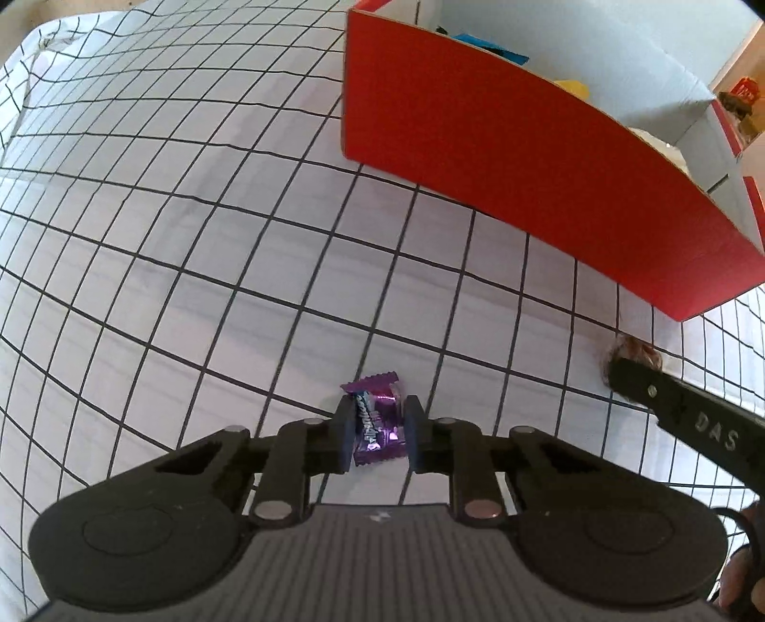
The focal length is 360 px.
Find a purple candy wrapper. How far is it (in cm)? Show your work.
Position in the image: (376, 394)
Edges: (368, 376), (383, 460)
Size in pixels = √((383 − 368)² + (460 − 376)²) = 85 px
Physical size ≈ 3.8 cm
Distance = focal length × physical size / size in pixels = 360 × 3.8 / 85 = 16.1 cm
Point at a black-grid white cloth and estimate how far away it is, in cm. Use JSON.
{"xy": [203, 268], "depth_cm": 18.3}
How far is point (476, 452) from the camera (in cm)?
8.2
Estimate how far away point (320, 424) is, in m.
0.101
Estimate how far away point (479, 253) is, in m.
0.202
